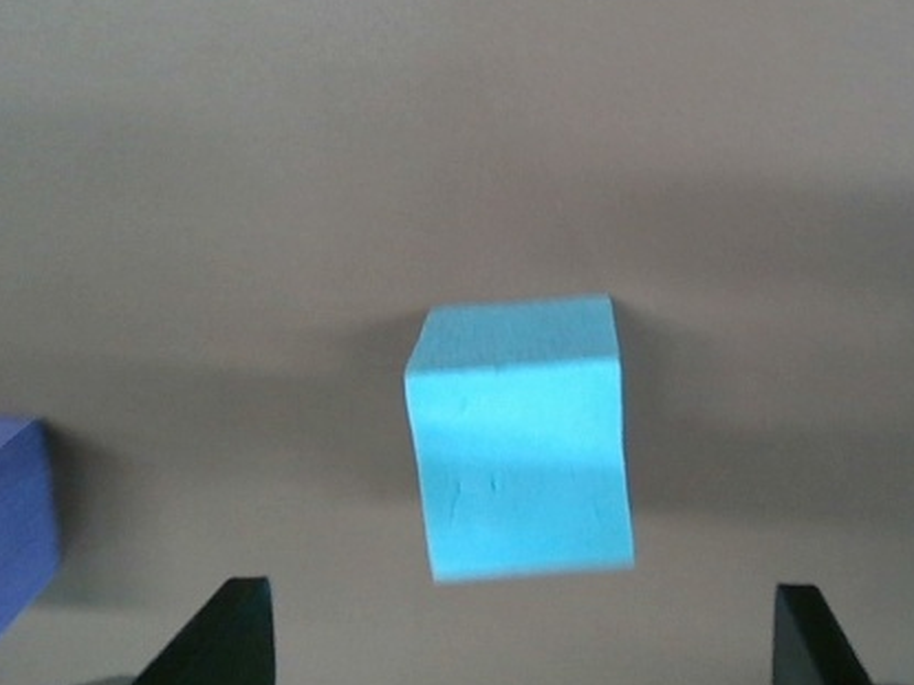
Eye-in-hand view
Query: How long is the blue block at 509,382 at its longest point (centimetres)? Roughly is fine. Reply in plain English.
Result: It measures roughly 8 cm.
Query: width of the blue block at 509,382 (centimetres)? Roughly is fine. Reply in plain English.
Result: Approximately 6 cm.
